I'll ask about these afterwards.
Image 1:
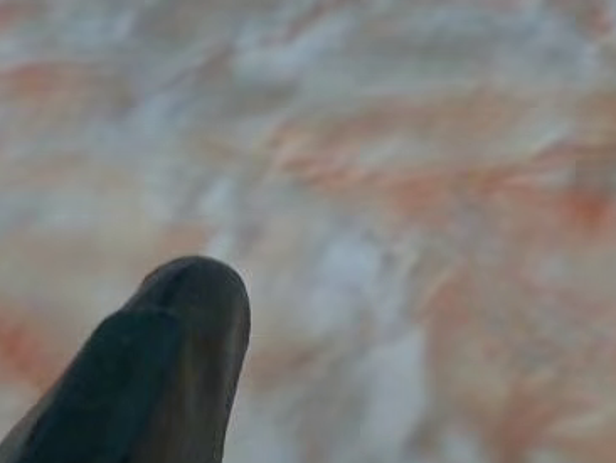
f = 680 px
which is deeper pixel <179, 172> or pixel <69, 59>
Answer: pixel <69, 59>
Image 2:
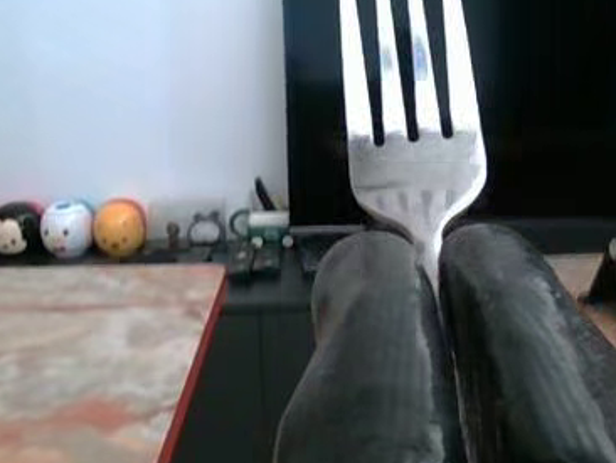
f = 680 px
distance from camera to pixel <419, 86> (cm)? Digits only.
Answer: 12
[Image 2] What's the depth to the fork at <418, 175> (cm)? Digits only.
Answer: 11
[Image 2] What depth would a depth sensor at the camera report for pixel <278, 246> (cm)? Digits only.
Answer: 140
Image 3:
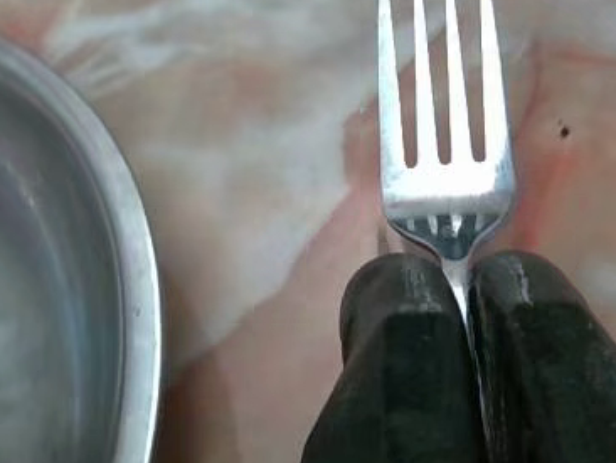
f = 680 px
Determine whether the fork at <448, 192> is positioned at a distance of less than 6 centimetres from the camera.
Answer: no
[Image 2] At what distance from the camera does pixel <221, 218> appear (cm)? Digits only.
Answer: 147
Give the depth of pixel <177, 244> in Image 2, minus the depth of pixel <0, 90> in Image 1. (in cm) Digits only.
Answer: 102
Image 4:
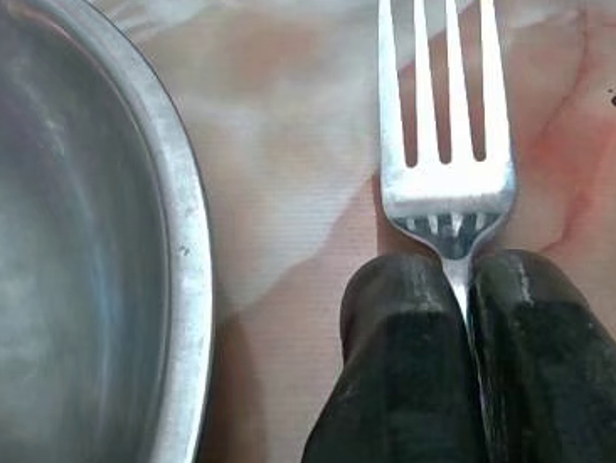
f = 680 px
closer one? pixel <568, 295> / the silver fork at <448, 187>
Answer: pixel <568, 295>
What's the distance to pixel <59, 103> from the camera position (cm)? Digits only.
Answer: 12
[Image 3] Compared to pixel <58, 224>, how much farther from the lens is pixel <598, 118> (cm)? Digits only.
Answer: 3
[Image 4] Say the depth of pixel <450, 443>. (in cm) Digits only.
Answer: 6
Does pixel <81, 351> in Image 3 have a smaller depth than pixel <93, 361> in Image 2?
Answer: yes
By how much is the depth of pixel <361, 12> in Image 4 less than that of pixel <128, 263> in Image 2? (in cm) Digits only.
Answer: 116
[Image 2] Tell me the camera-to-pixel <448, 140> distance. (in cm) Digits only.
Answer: 11
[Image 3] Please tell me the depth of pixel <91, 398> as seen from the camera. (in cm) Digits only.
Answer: 12
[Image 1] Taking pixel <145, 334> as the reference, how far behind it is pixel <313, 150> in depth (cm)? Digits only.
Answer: 27
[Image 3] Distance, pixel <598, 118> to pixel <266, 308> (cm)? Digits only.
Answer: 9
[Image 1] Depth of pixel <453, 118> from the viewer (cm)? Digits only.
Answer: 37
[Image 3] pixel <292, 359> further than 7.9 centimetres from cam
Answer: yes
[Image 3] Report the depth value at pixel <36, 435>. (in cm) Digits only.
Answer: 12
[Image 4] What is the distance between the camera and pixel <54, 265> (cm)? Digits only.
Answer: 12
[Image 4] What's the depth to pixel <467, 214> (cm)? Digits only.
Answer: 13
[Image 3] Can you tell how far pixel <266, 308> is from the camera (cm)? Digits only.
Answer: 13
